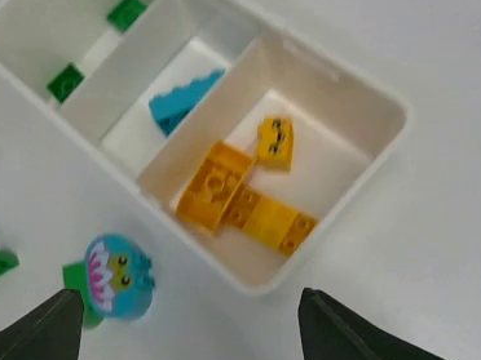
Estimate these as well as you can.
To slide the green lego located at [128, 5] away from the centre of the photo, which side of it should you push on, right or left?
right
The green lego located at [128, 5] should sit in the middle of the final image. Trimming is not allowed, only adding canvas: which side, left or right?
left
